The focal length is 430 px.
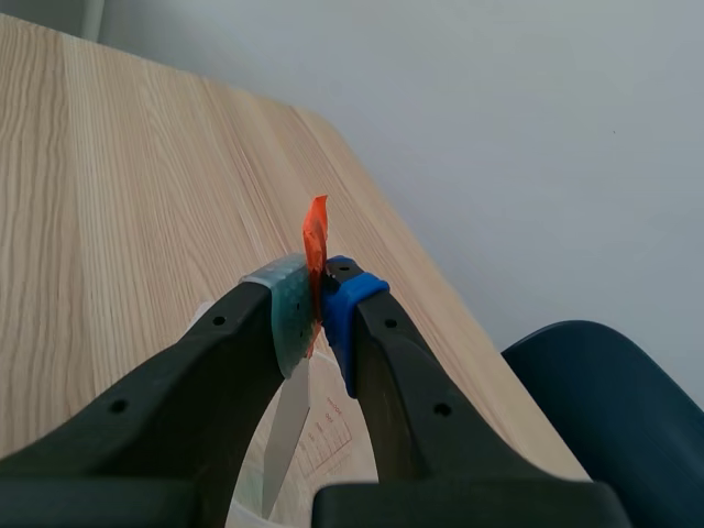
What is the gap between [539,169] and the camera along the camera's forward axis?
88.4 cm

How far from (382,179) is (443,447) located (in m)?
0.965

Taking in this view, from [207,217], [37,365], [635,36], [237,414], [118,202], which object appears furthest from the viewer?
[635,36]

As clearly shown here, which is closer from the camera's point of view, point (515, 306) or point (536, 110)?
point (536, 110)

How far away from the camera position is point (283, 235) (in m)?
0.448

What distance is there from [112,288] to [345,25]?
76.5cm

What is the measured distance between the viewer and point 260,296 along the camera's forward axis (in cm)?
9.8

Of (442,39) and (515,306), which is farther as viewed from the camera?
(515,306)

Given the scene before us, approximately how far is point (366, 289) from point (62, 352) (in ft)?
0.787

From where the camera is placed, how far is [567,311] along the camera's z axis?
100.5 centimetres

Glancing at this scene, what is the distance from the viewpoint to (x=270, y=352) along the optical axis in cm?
10.3

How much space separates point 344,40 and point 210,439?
0.938 m

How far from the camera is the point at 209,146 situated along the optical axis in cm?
50.0

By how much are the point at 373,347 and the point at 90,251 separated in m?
0.308

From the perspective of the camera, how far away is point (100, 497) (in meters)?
0.044

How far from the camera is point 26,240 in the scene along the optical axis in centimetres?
29.5

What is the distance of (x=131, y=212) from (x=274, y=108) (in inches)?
14.74

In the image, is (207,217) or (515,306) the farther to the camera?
(515,306)

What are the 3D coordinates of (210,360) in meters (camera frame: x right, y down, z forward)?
(-0.027, 0.018, 0.077)

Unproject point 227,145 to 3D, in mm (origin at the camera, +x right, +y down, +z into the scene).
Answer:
(-161, -141, 523)

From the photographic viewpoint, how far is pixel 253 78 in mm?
969

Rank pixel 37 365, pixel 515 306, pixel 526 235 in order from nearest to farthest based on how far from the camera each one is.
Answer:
pixel 37 365 → pixel 526 235 → pixel 515 306

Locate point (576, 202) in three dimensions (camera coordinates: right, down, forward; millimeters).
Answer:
(454, -123, 891)
